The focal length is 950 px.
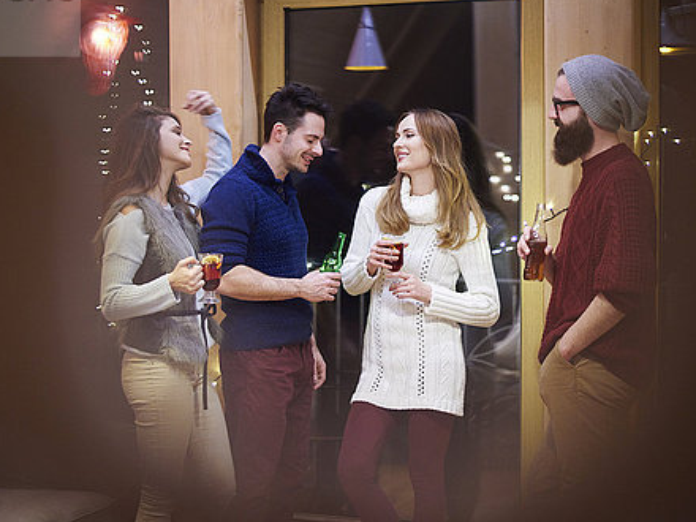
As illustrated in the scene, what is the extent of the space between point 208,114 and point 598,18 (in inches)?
54.9

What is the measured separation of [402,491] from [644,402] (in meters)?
0.87

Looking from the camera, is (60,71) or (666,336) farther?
(60,71)

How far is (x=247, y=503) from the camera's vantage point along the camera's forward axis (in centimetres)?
344

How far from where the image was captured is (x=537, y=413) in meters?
3.28

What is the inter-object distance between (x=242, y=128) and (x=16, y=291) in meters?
1.17

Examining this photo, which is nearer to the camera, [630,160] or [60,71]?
[630,160]

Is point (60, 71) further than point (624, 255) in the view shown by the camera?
Yes

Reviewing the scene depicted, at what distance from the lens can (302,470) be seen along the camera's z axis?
3.40 metres

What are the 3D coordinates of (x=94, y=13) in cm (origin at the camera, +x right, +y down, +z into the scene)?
(-98, -95, 363)

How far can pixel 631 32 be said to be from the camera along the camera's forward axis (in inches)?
123

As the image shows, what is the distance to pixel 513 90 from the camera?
3252mm

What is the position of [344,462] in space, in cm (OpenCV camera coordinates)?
(-1, 71, 337)

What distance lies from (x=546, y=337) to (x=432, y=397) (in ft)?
1.43

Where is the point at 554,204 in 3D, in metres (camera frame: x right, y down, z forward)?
(0.69, -0.19, 3.19)

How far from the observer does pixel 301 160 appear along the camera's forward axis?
338cm

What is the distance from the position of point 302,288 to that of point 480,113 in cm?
86

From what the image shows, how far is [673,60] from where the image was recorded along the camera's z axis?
10.2 ft

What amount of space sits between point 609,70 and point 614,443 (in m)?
1.22

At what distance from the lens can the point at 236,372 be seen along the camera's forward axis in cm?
340

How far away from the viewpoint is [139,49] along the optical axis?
11.6 feet
